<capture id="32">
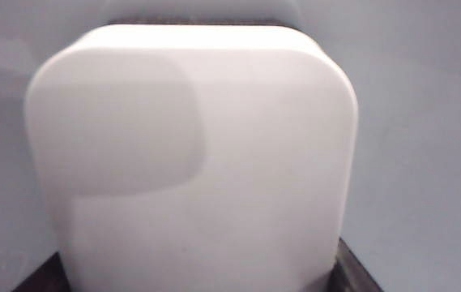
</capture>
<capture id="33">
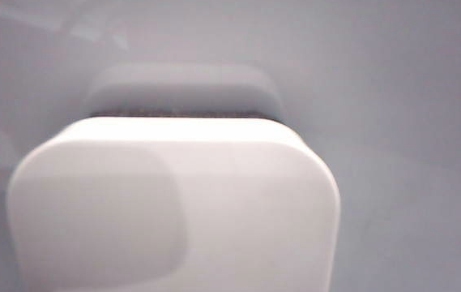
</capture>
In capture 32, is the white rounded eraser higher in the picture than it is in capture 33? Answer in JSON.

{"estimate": "yes"}

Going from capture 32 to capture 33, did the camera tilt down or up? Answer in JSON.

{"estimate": "up"}

